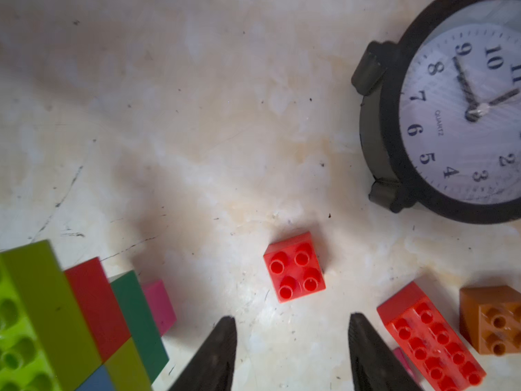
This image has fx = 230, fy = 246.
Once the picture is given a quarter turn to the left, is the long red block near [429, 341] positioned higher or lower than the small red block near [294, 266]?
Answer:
higher
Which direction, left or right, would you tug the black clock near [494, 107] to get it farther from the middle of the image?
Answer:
right
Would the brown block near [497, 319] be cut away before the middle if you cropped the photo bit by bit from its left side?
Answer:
no
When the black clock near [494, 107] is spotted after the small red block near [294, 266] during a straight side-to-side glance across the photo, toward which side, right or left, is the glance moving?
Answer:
right
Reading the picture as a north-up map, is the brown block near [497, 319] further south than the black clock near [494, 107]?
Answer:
yes
